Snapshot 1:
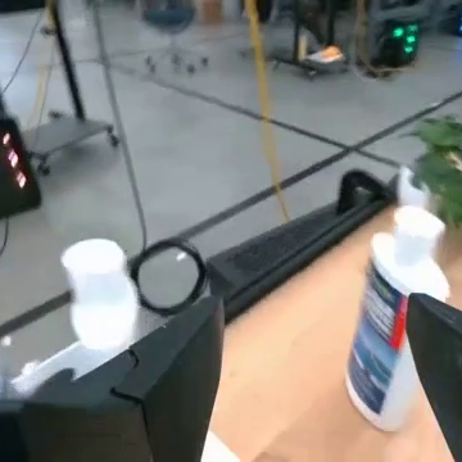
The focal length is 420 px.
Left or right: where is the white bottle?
Right
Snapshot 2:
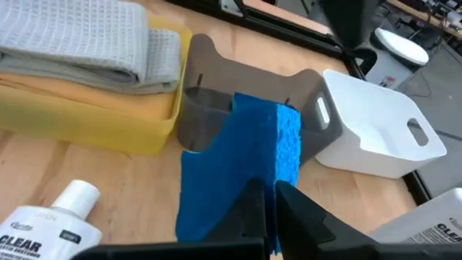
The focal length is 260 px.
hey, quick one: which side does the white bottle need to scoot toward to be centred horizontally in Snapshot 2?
Right
